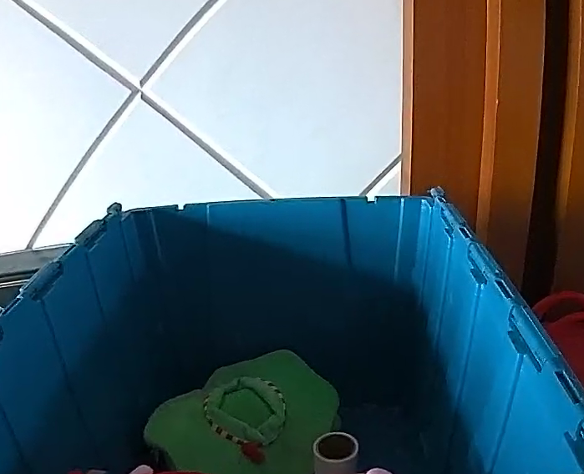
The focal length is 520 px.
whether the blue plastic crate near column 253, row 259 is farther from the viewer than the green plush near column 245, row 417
yes
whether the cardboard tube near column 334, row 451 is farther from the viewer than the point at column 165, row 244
no
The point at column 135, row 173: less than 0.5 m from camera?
no
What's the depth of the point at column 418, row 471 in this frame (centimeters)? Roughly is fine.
Roughly 52 cm from the viewpoint.
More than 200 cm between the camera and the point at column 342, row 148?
no
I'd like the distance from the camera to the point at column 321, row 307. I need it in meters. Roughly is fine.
It's roughly 0.65 m from the lens.
